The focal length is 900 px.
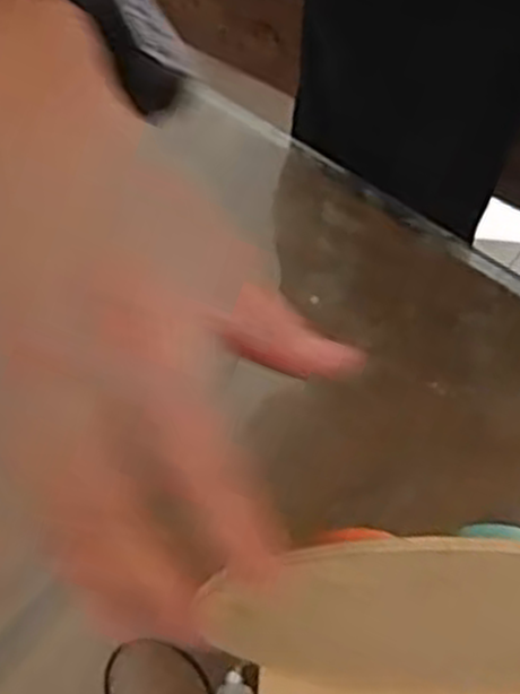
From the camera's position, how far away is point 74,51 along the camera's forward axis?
271mm

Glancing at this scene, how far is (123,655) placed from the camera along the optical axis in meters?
0.440

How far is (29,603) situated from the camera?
0.454m

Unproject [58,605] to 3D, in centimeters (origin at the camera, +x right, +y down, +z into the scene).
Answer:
(-10.6, 13.6, 45.4)

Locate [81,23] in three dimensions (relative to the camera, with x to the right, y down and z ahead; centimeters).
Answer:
(-5.2, -9.3, 26.9)

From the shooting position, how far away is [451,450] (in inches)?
19.92

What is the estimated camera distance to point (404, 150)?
1.810ft

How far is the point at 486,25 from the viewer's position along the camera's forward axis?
51.5cm

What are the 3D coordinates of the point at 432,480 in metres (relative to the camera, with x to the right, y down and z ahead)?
(0.093, 0.075, 0.497)

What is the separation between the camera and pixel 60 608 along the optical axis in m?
0.453

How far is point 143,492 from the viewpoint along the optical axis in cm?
24.4

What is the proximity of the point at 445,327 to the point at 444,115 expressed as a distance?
0.390 ft

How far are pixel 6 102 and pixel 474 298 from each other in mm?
342

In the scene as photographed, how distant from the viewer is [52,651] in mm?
443
